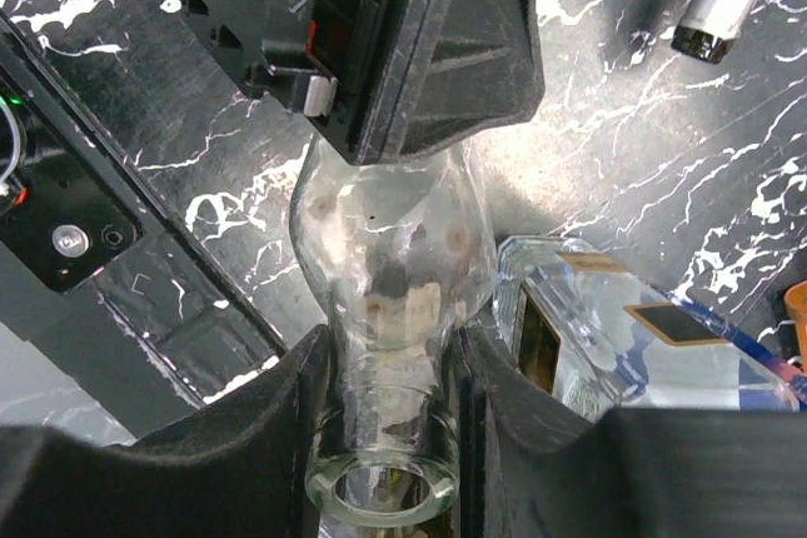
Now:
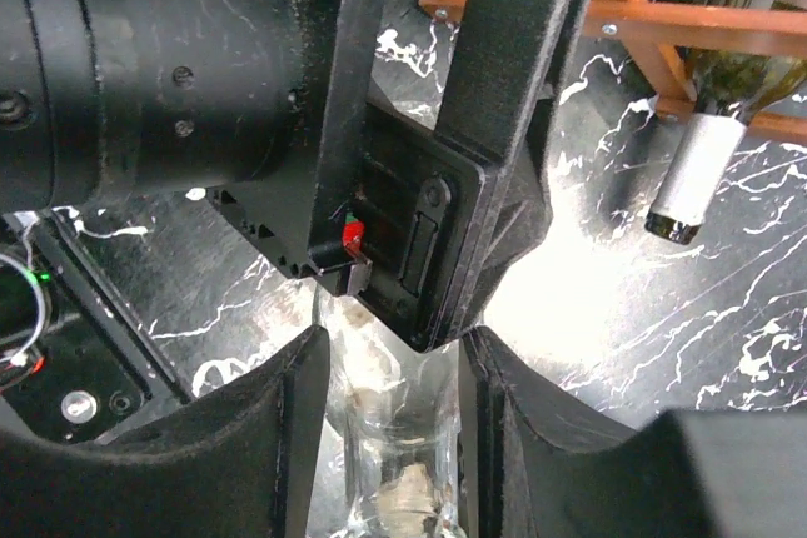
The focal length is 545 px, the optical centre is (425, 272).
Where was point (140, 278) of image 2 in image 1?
[119, 103]
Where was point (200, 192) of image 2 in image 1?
[176, 3]
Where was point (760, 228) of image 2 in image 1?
[793, 55]
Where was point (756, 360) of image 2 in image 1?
[768, 202]
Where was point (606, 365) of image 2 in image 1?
[613, 204]
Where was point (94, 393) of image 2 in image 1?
[84, 227]
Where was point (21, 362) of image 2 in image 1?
[3, 191]
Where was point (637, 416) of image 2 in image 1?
[641, 257]
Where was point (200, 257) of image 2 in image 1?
[182, 80]
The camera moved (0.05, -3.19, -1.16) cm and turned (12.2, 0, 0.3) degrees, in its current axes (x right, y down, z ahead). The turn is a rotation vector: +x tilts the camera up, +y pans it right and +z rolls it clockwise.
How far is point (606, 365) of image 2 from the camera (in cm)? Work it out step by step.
In image 1: (613, 204)
Lens distortion: small
Without the rotation = (613, 204) rotated by (-12.2, 0, -0.3) degrees = (612, 320)
Shift in y = 320 - 365 = -45 px
Pixels from centre = 320 - 272 = 48 px
Depth = (focal length * move down - pixels from centre * move ahead) / shift = (545 * (-3.19) - 48 * (-1.16)) / (-45) = (-1738.55 - (-55.68)) / (-45) = -1682.87 / (-45) = 37.4 cm
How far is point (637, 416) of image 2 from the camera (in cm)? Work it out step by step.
In image 1: (641, 257)
Lens distortion: small
Without the rotation = (641, 257) rotated by (-12.2, 0, -0.3) degrees = (645, 373)
Shift in y = 373 - 416 = -43 px
Pixels from centre = 373 - 272 = 101 px
Depth = (focal length * move down - pixels from centre * move ahead) / shift = (545 * (-3.19) - 101 * (-1.16)) / (-43) = (-1738.55 - (-117.16)) / (-43) = -1621.39 / (-43) = 37.7 cm
